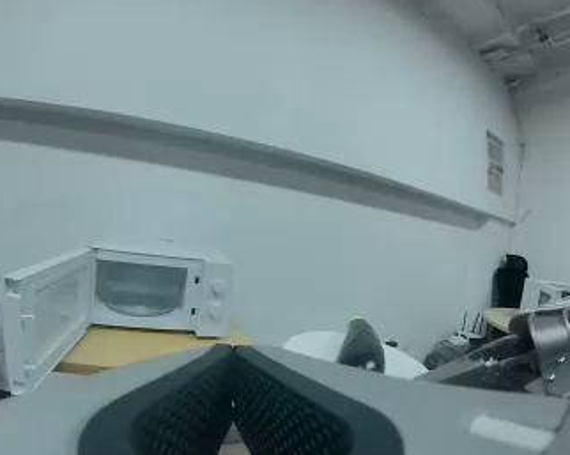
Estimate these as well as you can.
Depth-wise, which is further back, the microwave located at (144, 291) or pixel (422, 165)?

pixel (422, 165)

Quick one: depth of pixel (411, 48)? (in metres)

1.654 m

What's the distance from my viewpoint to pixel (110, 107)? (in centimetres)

85.4 cm

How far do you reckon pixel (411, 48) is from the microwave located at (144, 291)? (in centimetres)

223.1 cm

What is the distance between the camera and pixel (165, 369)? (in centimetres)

8.2 cm

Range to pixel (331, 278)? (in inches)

62.3 in

